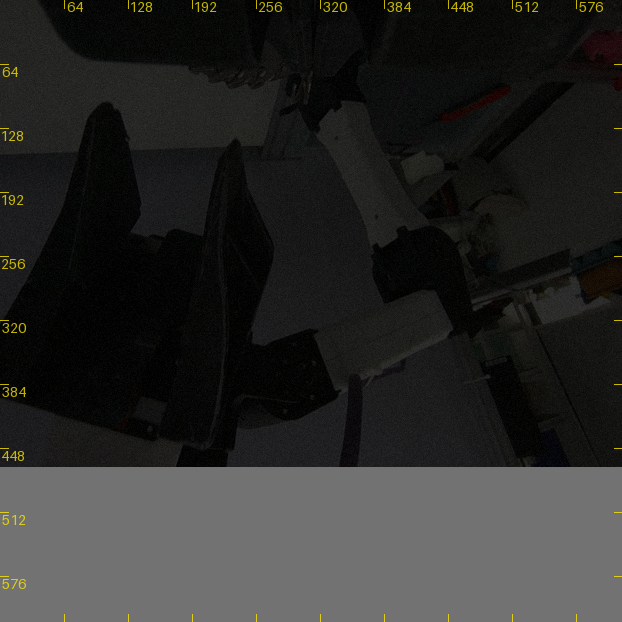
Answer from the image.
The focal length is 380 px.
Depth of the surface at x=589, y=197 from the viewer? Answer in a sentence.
The camera is separated from the surface at x=589, y=197 by 206 centimetres.
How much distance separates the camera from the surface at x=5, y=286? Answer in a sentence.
The photo places the surface at x=5, y=286 at a depth of 59 centimetres.
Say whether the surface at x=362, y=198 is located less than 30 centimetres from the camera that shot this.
No
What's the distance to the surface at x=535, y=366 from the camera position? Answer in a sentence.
The z-distance from the camera to the surface at x=535, y=366 is 248 centimetres.
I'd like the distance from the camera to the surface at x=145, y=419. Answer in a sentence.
Relative to the camera, the surface at x=145, y=419 sits at a depth of 16 centimetres.
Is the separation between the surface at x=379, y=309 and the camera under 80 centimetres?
Yes
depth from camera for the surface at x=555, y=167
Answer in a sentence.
The distance between the lens and the surface at x=555, y=167 is 219 centimetres.
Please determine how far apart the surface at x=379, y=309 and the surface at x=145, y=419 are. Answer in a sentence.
Taking depth into account, the surface at x=379, y=309 and the surface at x=145, y=419 are 25 centimetres apart.
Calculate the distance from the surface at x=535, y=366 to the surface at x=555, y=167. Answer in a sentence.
Measured in 3D, the distance from the surface at x=535, y=366 to the surface at x=555, y=167 is 128 centimetres.
